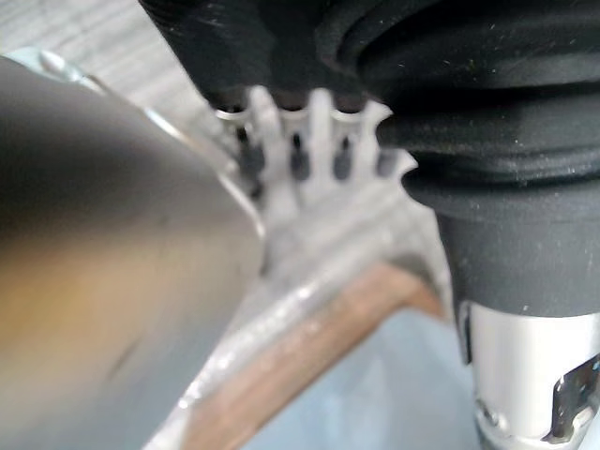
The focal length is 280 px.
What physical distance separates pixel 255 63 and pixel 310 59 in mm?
17

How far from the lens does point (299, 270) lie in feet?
1.95

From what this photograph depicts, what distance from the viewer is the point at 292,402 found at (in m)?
0.45

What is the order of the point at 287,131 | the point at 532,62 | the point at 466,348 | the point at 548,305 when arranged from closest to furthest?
the point at 532,62, the point at 548,305, the point at 466,348, the point at 287,131

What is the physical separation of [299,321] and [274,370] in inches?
4.34

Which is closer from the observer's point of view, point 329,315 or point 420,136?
point 420,136

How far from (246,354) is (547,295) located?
0.60 meters

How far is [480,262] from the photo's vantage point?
7.3cm

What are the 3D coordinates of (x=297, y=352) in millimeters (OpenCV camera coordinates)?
(-20, 228, 544)

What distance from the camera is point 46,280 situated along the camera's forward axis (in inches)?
4.69

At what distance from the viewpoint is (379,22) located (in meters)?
0.06

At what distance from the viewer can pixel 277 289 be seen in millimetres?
588

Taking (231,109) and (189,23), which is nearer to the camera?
(189,23)

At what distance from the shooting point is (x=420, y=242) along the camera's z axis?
25.63 inches

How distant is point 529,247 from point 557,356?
1.47 inches

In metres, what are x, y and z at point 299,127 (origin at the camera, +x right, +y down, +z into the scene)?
(-0.004, -0.051, 0.137)

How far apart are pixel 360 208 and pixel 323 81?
528mm

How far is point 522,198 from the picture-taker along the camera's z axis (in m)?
0.06

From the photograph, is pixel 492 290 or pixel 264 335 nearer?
pixel 492 290

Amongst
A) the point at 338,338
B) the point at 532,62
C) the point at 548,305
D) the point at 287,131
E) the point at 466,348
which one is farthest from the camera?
the point at 338,338

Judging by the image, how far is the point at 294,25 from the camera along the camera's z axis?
0.07 metres

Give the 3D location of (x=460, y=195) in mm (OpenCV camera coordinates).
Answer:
(34, -9, 64)
